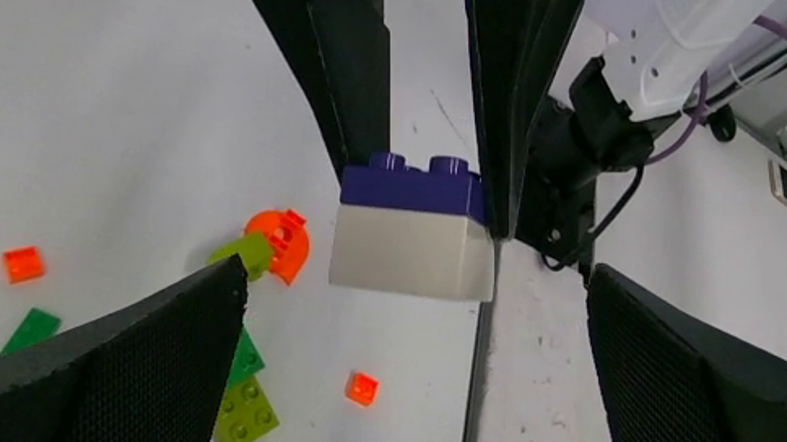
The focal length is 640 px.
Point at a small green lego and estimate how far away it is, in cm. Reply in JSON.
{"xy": [252, 246], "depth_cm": 39.7}
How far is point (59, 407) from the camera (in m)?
0.079
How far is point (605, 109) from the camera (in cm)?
52.1
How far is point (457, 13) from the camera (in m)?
0.696
